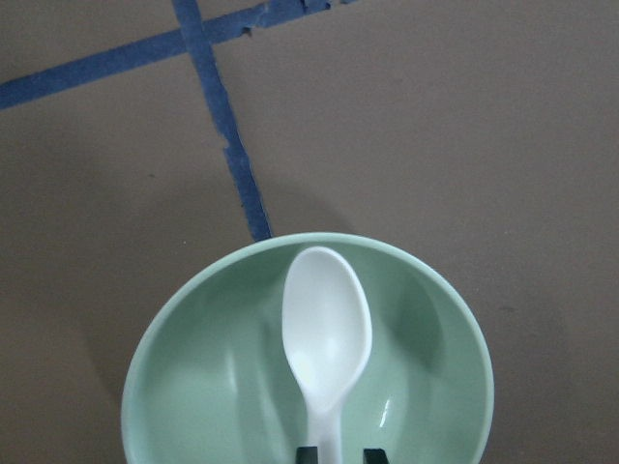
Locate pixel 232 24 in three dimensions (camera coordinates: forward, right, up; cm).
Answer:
(18.9, -3.3, 8.8)

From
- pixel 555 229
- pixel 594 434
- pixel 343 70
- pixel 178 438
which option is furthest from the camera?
pixel 594 434

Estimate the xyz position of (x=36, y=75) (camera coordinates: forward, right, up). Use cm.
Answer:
(18.4, -11.2, 6.5)

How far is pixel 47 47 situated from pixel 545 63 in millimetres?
216

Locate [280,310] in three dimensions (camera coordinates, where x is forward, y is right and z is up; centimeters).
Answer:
(19.7, -1.3, -3.3)

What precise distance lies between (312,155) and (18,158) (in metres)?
0.124

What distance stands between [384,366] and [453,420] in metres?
0.037

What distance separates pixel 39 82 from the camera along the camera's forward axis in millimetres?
184

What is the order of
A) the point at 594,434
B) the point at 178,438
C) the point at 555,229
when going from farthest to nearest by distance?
the point at 594,434
the point at 555,229
the point at 178,438

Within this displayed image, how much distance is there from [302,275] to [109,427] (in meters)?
0.126

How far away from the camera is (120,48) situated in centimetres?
18.5

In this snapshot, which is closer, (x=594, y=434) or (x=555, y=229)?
(x=555, y=229)

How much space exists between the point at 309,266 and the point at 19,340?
0.138 metres

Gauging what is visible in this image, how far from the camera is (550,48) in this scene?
20.5 cm

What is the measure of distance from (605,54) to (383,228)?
0.132 meters

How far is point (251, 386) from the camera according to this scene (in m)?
0.199

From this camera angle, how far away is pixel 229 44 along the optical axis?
7.49 inches

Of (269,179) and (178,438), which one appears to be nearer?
(178,438)

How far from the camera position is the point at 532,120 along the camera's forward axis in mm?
210

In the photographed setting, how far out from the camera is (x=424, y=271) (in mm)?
159

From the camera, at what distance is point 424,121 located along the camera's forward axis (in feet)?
0.670

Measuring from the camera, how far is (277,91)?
19.5 centimetres

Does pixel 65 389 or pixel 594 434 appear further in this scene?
pixel 594 434
